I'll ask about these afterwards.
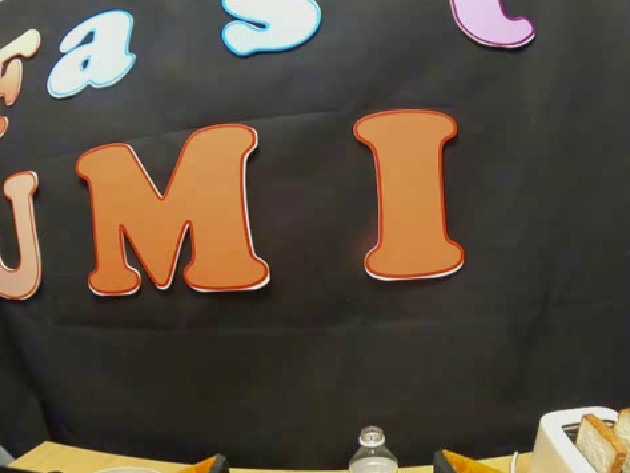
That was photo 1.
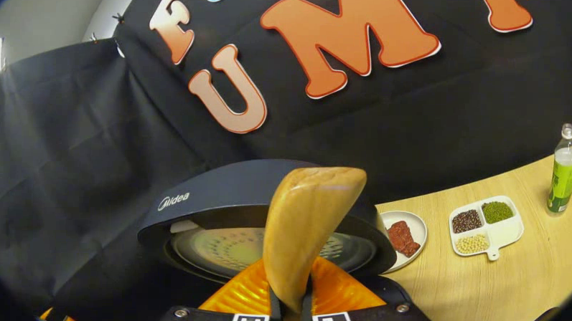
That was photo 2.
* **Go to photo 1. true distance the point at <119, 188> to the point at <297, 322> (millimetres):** 415
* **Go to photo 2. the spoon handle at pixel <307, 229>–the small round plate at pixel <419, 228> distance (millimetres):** 473
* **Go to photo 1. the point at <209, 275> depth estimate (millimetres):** 690
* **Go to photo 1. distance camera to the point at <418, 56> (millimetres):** 655
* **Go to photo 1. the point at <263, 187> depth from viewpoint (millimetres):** 680
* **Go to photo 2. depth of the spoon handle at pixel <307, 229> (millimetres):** 81
